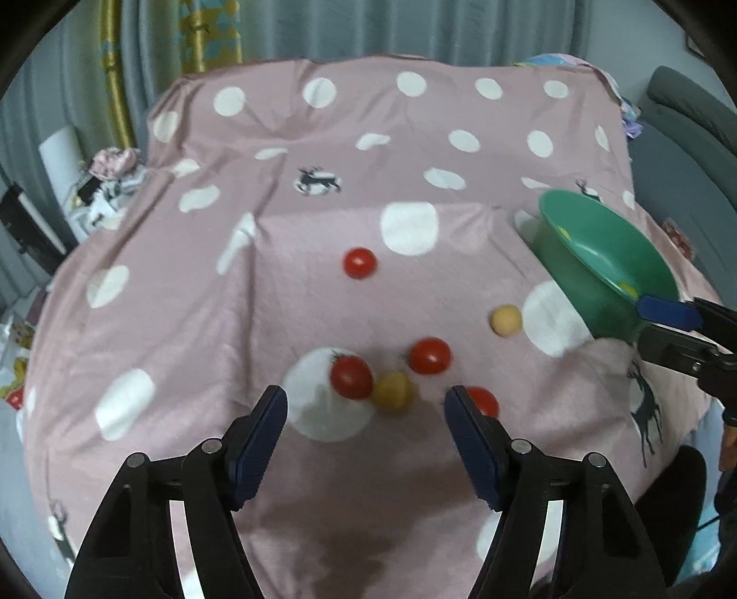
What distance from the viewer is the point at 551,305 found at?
21.5cm

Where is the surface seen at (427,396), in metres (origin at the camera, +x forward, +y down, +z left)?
(0.191, 0.057, -0.043)

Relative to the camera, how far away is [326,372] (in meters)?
0.20

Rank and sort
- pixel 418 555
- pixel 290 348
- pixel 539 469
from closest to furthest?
1. pixel 539 469
2. pixel 418 555
3. pixel 290 348

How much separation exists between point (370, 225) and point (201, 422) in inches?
9.33

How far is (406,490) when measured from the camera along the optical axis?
5.80 inches

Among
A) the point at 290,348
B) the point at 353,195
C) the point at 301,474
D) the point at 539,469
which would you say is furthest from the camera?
the point at 353,195

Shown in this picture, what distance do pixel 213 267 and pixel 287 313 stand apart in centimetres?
11.2

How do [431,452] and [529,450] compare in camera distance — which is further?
[431,452]

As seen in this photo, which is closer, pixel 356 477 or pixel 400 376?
pixel 356 477

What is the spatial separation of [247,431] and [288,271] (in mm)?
196

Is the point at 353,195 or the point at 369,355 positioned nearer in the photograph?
the point at 369,355

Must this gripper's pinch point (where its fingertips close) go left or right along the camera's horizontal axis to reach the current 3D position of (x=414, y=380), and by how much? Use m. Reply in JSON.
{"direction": "right", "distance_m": 0.035}

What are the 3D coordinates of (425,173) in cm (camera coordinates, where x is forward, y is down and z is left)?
(41.1, -22.8, -9.5)

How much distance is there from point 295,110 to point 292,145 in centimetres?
7.8

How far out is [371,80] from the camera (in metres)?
0.45

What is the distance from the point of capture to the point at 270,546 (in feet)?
0.33

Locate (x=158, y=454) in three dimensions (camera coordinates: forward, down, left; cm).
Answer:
(13.3, 9.2, 13.7)

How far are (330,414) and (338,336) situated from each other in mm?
64

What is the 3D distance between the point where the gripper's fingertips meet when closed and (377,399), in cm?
4.5

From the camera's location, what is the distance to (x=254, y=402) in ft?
0.57

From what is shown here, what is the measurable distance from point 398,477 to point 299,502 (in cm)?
6.2

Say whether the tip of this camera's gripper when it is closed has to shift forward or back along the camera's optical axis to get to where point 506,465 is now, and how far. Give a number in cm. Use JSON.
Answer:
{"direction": "back", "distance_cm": 6.5}

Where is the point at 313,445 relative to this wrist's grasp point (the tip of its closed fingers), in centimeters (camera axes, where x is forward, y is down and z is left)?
(3.5, 4.8, 3.3)

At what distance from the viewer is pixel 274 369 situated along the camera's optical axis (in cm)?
19.6

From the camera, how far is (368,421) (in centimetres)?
17.9

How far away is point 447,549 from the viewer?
0.11m
